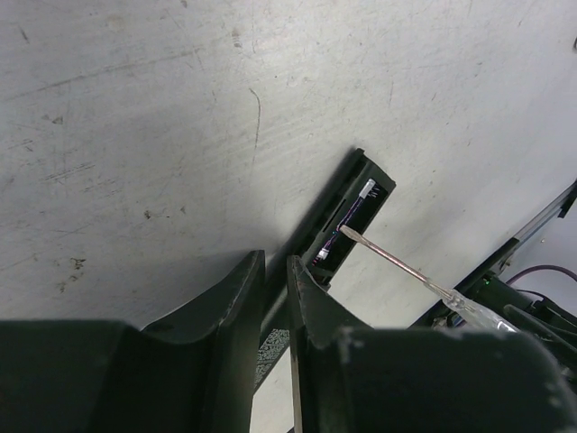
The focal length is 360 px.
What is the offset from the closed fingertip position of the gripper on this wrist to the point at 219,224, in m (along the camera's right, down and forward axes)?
(-0.019, -0.016, -0.021)

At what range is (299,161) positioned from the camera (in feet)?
0.45

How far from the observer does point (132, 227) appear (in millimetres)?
107

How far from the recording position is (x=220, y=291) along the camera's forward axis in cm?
10.0

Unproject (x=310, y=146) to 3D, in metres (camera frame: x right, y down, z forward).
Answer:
(0.009, -0.028, 0.137)

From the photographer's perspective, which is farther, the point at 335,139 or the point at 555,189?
the point at 555,189

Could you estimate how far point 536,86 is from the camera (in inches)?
9.77

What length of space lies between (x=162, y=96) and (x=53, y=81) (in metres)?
0.02

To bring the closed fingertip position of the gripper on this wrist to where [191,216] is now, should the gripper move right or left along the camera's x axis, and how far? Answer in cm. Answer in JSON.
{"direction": "left", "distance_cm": 2.7}

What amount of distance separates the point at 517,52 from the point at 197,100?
7.95 inches

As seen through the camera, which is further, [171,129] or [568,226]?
[568,226]

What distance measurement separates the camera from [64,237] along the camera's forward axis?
0.10 metres

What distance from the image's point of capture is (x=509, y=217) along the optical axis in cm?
40.4

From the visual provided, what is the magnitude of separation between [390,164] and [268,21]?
0.10m

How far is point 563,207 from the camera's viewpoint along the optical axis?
60.4 cm

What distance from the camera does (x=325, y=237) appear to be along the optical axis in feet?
0.52

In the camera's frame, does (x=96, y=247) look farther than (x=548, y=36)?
No

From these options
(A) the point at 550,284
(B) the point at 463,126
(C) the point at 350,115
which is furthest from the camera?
(A) the point at 550,284

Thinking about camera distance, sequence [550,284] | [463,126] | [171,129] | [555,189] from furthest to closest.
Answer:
[550,284], [555,189], [463,126], [171,129]

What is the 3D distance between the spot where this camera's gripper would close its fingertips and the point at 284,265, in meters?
0.01

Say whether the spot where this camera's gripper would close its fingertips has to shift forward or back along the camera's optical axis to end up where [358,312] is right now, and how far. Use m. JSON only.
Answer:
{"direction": "forward", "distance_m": 0.112}

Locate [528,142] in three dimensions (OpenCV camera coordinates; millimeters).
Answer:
(209, -68, 303)

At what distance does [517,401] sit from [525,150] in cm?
34.7

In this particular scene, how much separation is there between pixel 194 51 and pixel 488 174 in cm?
26.4

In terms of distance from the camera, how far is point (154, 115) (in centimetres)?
9.3

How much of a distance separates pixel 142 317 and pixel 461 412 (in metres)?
0.12

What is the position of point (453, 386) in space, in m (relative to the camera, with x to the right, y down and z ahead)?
(0.015, 0.014, 0.031)
